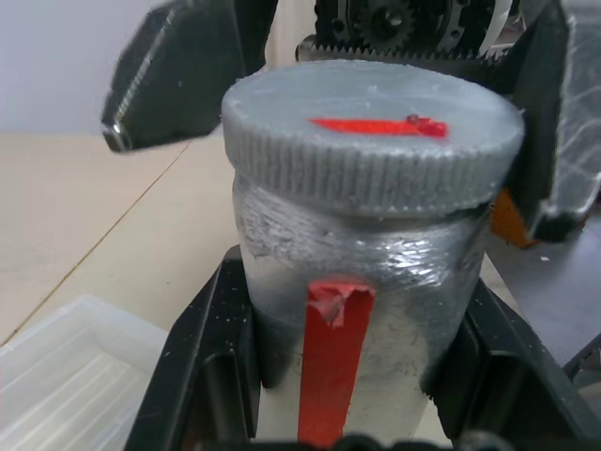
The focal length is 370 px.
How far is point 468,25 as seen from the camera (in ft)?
0.334

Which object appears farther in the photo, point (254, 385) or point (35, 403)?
point (35, 403)

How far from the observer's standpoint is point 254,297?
0.066 meters

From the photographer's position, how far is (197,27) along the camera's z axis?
64 mm

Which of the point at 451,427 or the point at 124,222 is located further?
the point at 124,222

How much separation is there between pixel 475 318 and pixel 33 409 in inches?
10.53

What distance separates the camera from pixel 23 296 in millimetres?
311

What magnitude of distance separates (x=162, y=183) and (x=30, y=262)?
182 mm

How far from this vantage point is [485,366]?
60 millimetres

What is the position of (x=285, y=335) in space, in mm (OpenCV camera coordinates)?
(-2, 19, 64)

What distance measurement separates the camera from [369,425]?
0.072 m

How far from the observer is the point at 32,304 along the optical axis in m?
0.301

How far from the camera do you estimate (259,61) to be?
8.9 centimetres

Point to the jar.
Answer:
[358,309]

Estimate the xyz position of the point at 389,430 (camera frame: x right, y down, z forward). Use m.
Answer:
(0.018, 0.042, 0.075)

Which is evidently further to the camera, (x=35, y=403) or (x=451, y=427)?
(x=35, y=403)

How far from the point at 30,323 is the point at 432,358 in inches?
12.50

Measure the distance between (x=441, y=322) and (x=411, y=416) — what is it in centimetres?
2.8

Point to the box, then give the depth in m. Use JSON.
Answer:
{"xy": [66, 377], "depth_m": 0.238}
